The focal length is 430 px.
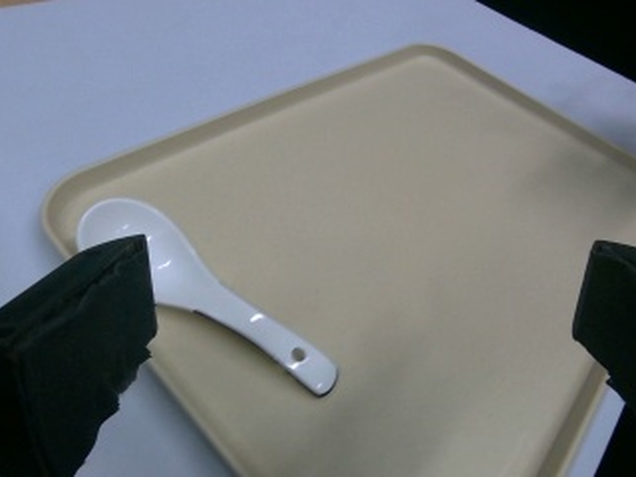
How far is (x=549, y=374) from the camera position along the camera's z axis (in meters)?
0.21

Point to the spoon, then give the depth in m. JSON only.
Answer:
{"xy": [201, 295], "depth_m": 0.200}

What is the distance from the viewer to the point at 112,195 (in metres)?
0.24

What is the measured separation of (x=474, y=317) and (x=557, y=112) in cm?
24.7

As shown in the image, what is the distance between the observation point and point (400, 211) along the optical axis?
274mm

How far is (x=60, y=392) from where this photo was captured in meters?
0.06

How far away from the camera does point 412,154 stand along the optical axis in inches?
12.43

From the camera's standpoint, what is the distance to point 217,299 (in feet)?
0.66

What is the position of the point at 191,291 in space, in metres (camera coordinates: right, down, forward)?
(-0.058, 0.024, 0.201)

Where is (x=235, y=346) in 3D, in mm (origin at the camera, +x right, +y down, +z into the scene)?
(-37, 49, 196)

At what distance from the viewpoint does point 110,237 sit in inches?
8.05

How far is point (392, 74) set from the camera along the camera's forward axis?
1.266ft

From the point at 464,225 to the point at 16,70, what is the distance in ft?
1.05

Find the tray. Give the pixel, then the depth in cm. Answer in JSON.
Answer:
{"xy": [458, 199], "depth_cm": 29.1}

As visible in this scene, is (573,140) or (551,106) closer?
(573,140)

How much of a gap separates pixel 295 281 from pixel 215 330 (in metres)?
0.05

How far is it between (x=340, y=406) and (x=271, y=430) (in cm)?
3.2

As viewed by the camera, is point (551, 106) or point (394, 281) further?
point (551, 106)

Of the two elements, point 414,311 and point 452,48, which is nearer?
point 414,311
